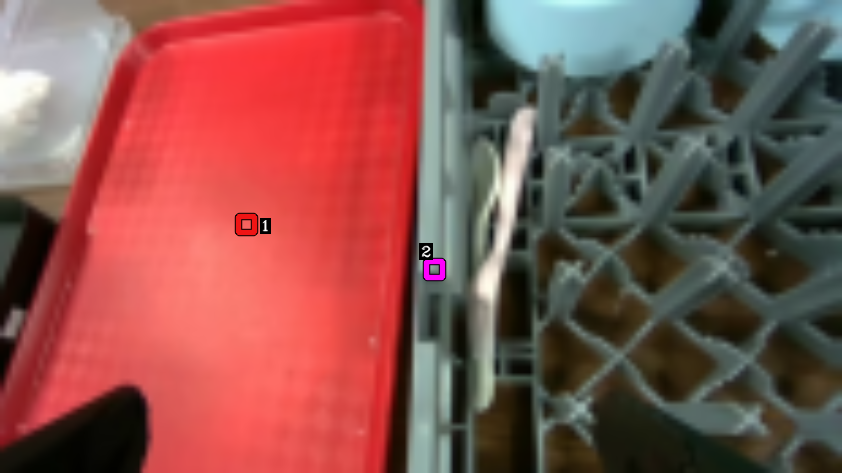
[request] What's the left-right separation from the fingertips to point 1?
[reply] I'd say 9.5 centimetres left.
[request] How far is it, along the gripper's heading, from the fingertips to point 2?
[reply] Something like 10.2 centimetres.
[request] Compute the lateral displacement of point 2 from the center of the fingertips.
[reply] Something like 2.6 centimetres right.
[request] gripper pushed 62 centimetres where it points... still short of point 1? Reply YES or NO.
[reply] NO.
